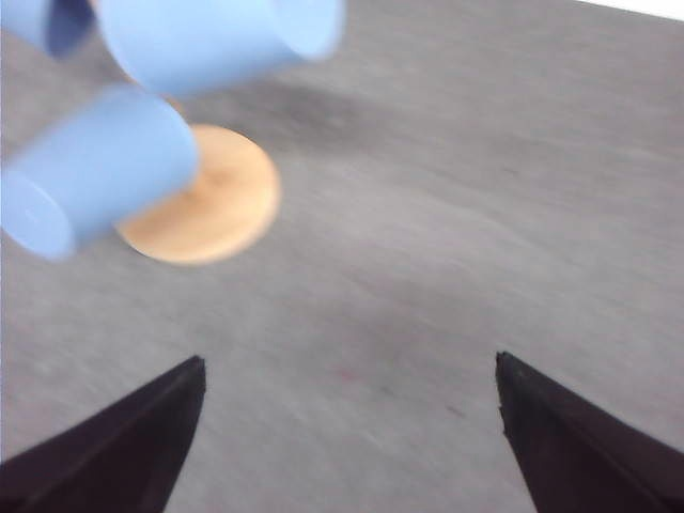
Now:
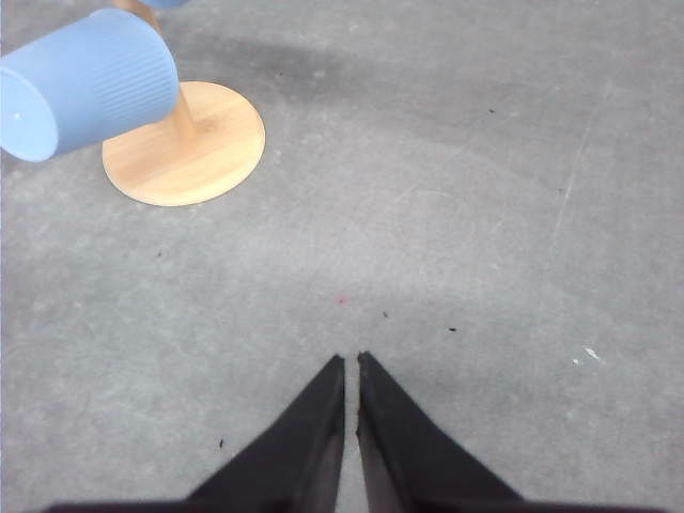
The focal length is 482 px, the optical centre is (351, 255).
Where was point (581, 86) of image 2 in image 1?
[604, 146]
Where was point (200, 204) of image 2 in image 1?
[210, 264]
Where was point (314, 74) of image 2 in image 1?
[331, 121]
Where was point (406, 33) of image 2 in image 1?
[426, 78]
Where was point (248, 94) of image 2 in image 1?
[263, 142]
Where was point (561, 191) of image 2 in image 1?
[575, 265]
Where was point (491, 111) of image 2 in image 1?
[507, 171]
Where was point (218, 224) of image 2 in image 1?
[227, 285]
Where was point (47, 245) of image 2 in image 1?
[57, 300]
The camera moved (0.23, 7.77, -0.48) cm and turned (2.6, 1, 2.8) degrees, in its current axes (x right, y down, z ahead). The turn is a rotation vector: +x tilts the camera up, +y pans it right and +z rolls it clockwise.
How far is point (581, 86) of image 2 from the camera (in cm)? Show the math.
In image 1: (604, 146)
Lens distortion: small
Without the rotation = (604, 146) rotated by (-2.6, -1, -2.8) degrees = (586, 158)
Disparity in y = 158 - 86 = 72 px
Pixels from centre = 158 - 255 = -97 px
Depth = (focal length * move down - pixels from centre * move ahead) / disparity = (482 * 7.77 - (-97) * (-0.48)) / 72 = (3745.14 - 46.56) / 72 = 3698.58 / 72 = 51.4 cm
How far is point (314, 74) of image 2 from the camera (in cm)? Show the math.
In image 1: (331, 121)
Lens distortion: small
Without the rotation = (331, 121) rotated by (-2.6, -1, -2.8) degrees = (317, 145)
Disparity in y = 145 - 74 = 71 px
Pixels from centre = 145 - 255 = -110 px
Depth = (focal length * move down - pixels from centre * move ahead) / disparity = (482 * 7.77 - (-110) * (-0.48)) / 71 = (3745.14 - 52.8) / 71 = 3692.34 / 71 = 52.0 cm
